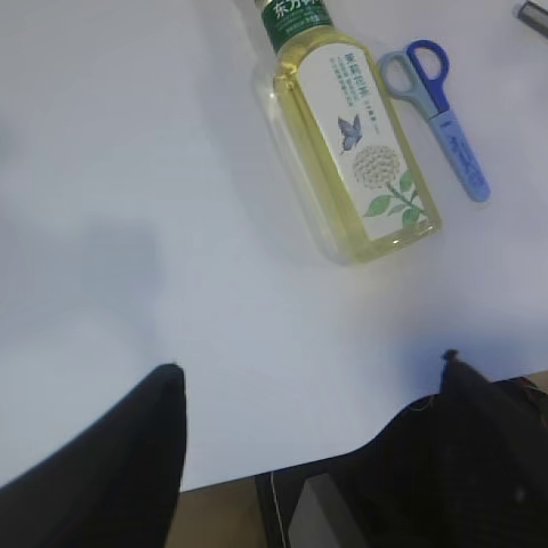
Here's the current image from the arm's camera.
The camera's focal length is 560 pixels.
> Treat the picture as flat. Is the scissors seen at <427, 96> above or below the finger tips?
above
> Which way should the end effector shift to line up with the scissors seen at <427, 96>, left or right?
right
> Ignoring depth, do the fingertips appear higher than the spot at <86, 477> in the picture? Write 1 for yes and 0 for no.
1
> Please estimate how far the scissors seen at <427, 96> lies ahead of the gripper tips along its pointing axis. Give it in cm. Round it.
31
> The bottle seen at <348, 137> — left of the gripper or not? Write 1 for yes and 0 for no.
0
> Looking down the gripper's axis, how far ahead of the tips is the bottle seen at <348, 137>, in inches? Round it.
9
